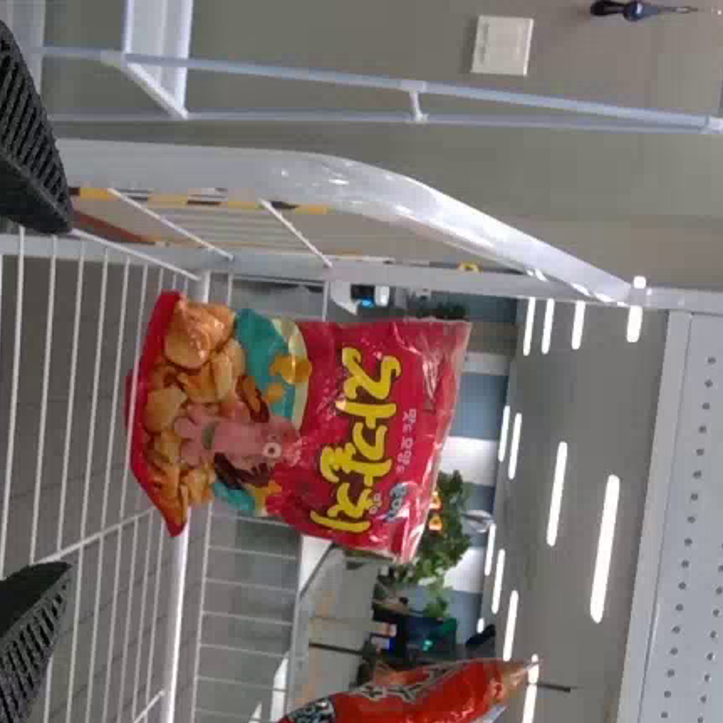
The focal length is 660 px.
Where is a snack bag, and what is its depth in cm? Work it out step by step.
Position in the image: (311, 423)
Edge pixels: (135, 408), (444, 442)
Apparent size = √((444 - 135)² + (442 - 408)²) = 311 px
Physical size ≈ 20.8 cm
Depth = focal length · physical size / apparent size = 660 · 20.8 / 311 = 44.1 cm
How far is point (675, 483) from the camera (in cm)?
46.0
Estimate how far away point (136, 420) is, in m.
0.419
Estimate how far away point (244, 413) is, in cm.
41.2
